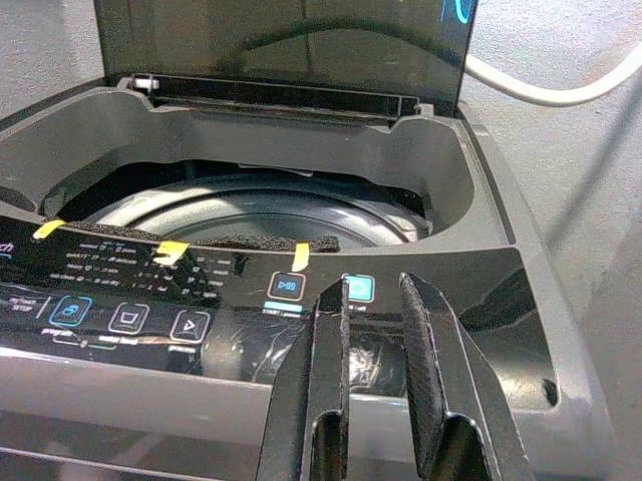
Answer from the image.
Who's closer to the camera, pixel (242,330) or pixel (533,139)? Pixel (242,330).
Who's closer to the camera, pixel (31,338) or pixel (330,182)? Pixel (31,338).
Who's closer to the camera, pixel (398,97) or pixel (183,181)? Pixel (398,97).
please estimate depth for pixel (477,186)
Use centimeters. Approximately 32.3 cm.
